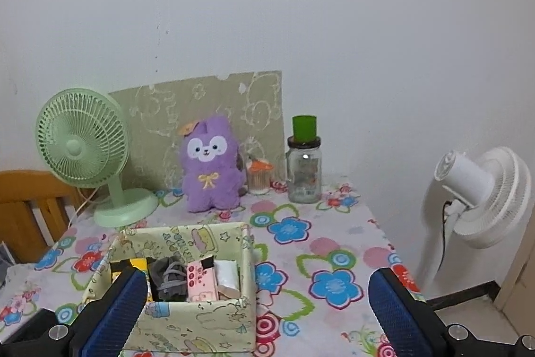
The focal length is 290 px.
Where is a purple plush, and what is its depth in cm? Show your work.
Location: (213, 180)
Opposite edges: (182, 165), (236, 161)
Apparent size = √((236 − 182)² + (165 − 161)²) = 54 px
Physical size ≈ 12.3 cm
Depth = focal length × physical size ÷ apparent size = 290 × 12.3 ÷ 54 = 66.1 cm
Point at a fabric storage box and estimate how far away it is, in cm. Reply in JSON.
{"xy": [224, 326], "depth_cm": 28.3}
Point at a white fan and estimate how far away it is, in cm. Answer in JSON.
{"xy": [491, 189], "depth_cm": 56.4}
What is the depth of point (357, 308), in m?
0.361
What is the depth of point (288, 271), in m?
0.447
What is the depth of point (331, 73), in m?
0.654
